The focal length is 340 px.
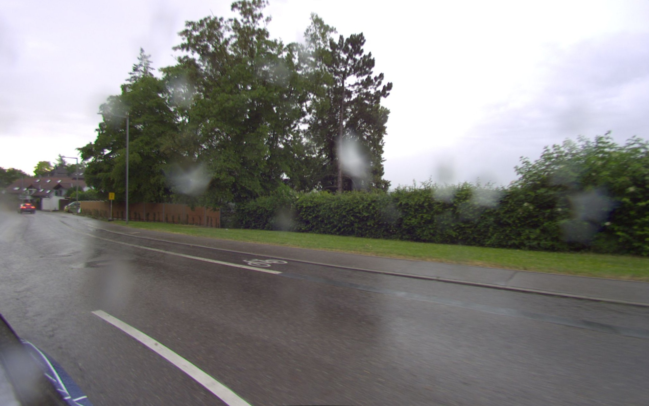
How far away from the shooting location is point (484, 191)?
13577 mm

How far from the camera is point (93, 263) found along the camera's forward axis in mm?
10082

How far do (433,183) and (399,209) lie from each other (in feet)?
5.97

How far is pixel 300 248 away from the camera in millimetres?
12185

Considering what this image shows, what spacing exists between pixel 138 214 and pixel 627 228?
36349 mm

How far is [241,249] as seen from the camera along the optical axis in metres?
12.9

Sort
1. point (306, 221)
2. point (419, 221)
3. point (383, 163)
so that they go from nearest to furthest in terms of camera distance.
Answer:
point (419, 221), point (306, 221), point (383, 163)

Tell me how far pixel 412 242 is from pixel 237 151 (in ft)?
43.0

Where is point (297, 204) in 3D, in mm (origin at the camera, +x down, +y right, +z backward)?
(128, -1233, -19230)

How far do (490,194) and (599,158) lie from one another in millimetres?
3419

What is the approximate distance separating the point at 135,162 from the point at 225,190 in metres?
14.3

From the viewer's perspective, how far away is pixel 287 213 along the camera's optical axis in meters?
19.5

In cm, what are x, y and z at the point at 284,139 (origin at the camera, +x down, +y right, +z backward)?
(-456, -264, -2552)

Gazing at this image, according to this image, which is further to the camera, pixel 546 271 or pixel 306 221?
pixel 306 221

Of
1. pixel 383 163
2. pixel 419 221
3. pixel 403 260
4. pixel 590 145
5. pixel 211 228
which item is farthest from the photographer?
pixel 383 163

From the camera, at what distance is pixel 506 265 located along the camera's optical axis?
7975 millimetres

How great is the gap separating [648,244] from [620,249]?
672 millimetres

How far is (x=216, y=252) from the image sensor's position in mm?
12264

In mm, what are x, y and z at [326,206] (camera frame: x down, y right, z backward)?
(252, 381, -17672)

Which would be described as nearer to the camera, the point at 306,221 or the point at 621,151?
the point at 621,151

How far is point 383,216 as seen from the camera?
613 inches

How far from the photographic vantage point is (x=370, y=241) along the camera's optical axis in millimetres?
16209
